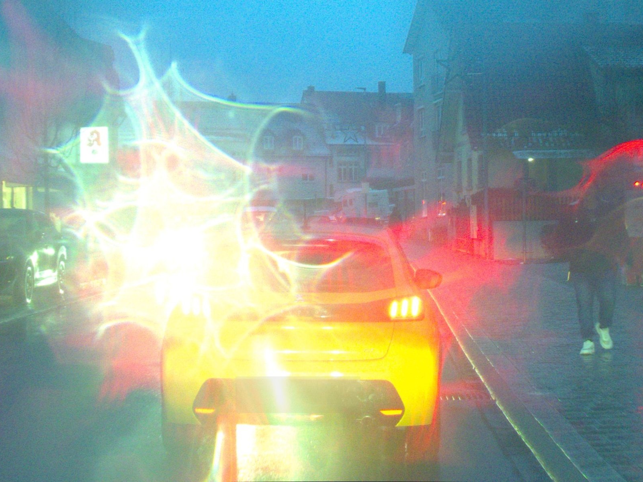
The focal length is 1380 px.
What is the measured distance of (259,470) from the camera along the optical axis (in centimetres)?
762

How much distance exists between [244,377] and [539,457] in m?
2.07

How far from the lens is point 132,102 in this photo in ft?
234

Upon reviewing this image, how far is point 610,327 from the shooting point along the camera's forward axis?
14212mm

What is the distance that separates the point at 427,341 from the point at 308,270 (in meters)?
0.79

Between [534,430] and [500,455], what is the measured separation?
79 centimetres

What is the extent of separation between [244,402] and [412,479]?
1.02m

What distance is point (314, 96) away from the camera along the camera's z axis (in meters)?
7.66

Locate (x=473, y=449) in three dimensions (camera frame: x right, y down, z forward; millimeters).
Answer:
(914, 1248, 8292)

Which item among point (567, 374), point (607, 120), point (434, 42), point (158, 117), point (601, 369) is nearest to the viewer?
point (567, 374)

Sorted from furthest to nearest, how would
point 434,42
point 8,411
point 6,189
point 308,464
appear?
point 434,42
point 6,189
point 8,411
point 308,464

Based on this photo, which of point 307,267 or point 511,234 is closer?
point 307,267

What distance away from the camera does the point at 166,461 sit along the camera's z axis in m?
7.74

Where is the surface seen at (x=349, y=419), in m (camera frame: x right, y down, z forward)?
(0.15, 0.98, 7.63)

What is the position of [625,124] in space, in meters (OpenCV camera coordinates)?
(9.56, -3.64, 43.18)

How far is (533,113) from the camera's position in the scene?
53.8m

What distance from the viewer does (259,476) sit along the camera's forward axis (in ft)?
25.0

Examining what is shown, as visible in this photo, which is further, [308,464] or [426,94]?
[426,94]

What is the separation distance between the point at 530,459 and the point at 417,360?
1329mm

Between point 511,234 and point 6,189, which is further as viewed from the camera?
point 511,234

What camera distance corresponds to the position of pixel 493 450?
8.77 m

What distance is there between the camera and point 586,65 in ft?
182

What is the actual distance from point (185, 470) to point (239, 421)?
18.4 inches
